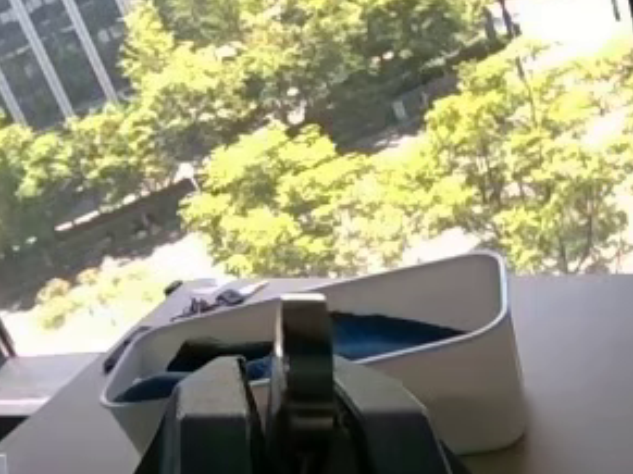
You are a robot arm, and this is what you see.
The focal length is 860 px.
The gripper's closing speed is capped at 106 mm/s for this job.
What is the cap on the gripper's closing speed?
106 mm/s

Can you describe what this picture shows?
A gripper is in front of an open off-white bin holding dark and blue items on a pale surface, with a sunny view of trees and a building beyond.

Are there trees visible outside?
Yes, there are leafy green trees outside.

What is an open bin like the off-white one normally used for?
It is normally used for holding and storing things.

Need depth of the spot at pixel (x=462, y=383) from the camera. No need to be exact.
498 millimetres

